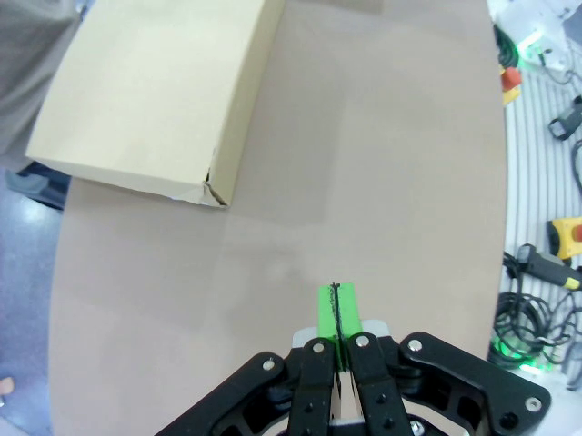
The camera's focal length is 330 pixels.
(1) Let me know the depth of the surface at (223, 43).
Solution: Roughly 10.5 inches
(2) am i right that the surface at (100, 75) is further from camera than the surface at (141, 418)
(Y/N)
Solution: N
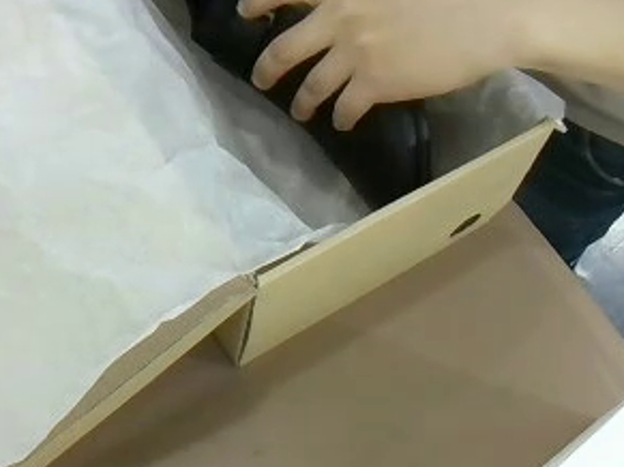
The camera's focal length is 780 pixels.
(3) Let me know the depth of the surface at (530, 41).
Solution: Roughly 14.4 inches
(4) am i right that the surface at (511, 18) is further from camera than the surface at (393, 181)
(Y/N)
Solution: N
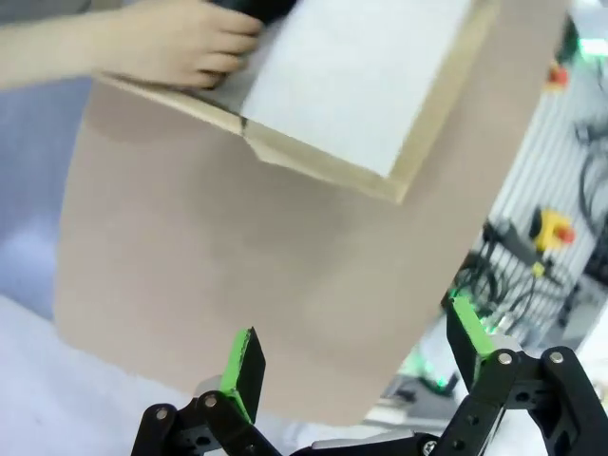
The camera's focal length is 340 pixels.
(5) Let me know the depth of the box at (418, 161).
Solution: Roughly 16.3 inches
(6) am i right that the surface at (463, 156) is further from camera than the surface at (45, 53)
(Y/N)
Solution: Y
